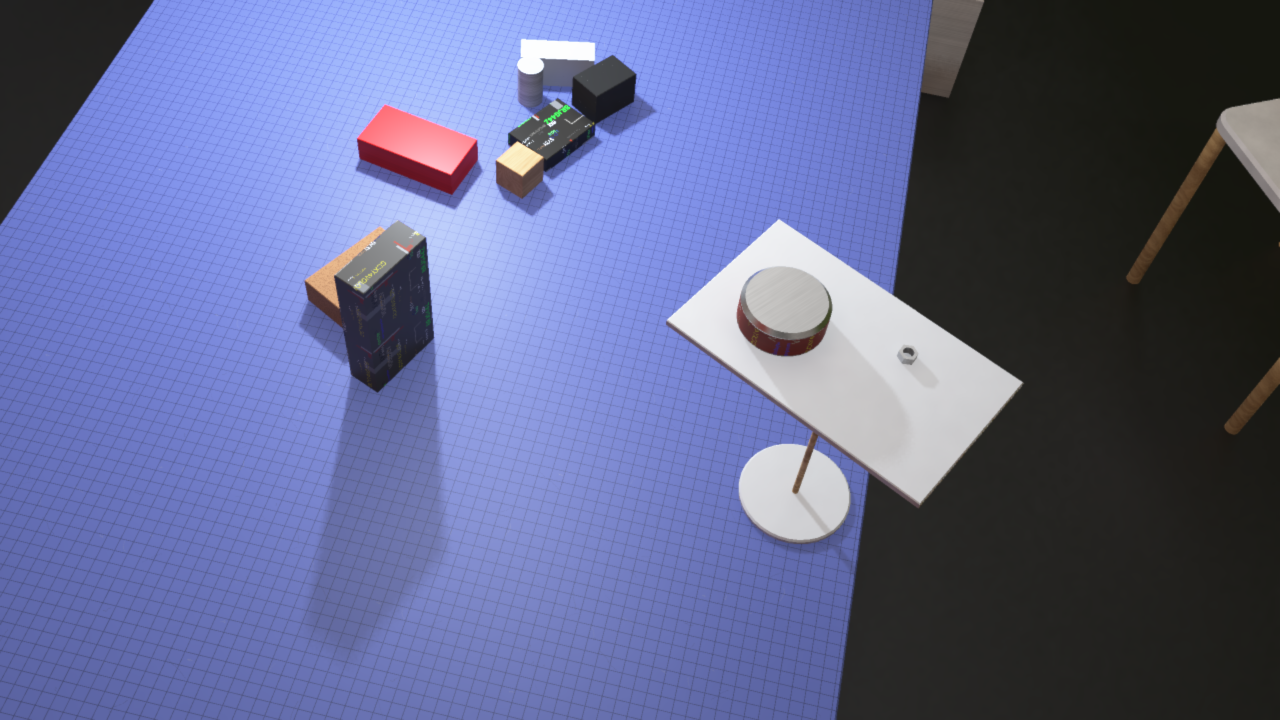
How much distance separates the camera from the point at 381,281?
1.339 metres

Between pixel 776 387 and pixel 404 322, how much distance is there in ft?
1.498

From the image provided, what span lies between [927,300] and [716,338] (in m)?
1.538

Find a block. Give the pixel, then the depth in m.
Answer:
(519, 170), 1.621 m

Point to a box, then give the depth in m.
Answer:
(603, 89), 1.704 m

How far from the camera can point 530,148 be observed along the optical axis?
167.1 centimetres

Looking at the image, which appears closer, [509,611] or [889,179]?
[509,611]

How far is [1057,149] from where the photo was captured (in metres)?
2.944

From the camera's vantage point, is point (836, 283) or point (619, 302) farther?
point (619, 302)

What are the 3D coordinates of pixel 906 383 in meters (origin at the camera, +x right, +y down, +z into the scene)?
(0.243, 0.021, 1.200)

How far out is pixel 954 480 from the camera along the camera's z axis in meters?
2.415

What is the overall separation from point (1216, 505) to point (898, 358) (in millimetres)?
1494

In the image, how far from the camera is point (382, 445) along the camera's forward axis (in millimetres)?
1428

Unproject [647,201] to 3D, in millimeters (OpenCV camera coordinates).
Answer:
(10, -201, 1666)

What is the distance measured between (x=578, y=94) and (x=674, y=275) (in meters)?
0.303

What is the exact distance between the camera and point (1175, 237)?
9.240 feet

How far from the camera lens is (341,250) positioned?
1.580 metres

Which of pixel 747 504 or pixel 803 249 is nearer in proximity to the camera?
pixel 803 249

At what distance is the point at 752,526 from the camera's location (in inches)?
55.38
